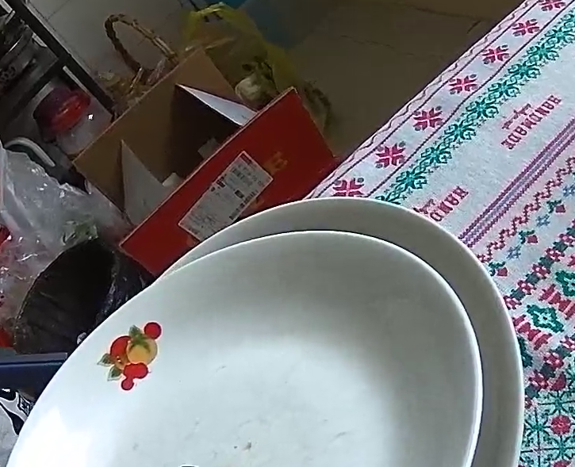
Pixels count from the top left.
The camera is separated from the spot at pixel (144, 8) by 159 centimeters.
Measured in 3D, the distance from the spot at pixel (146, 320) to the spot at pixel (243, 66) is 110 centimeters.
The z-distance from the camera to the spot at pixel (146, 320) is 21 centimeters.
The spot at pixel (243, 66) lies at roughly 123 centimeters from the camera.
The depth of the spot at pixel (392, 133) is 30 centimeters.
A straight line from the spot at pixel (143, 351) to the spot at pixel (229, 431) would be 5 centimeters long.
The 3D distance between the spot at pixel (392, 133) and the spot at pixel (343, 306) comes to 14 centimeters.
From where the picture was taken, the spot at pixel (229, 431) is about 18 centimeters away.
